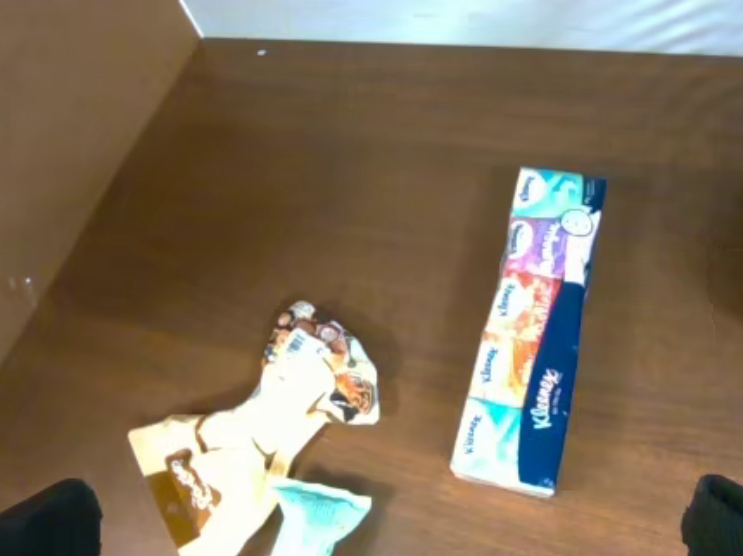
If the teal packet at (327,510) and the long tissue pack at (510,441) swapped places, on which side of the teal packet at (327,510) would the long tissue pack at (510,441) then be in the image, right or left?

left

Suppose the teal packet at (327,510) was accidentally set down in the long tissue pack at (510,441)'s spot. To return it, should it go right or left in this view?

left

